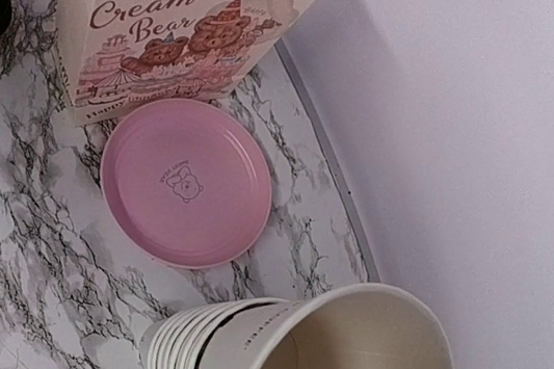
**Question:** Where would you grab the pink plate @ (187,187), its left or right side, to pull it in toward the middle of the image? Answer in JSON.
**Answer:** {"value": "right"}

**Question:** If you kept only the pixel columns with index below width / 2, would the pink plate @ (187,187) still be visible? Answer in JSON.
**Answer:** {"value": "yes"}

